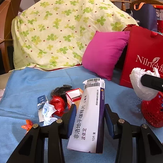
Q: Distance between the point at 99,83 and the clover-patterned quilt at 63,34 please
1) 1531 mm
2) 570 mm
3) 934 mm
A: 3) 934 mm
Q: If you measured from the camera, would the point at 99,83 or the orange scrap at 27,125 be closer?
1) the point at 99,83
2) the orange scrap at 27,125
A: 1) the point at 99,83
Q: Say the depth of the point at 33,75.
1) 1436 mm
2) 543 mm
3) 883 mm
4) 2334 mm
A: 2) 543 mm
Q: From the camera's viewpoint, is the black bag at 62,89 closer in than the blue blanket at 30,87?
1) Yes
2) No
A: 1) Yes
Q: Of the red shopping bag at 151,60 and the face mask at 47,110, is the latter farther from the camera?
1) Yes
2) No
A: 2) No
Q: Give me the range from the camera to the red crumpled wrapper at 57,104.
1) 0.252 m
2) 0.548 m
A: 1) 0.252 m
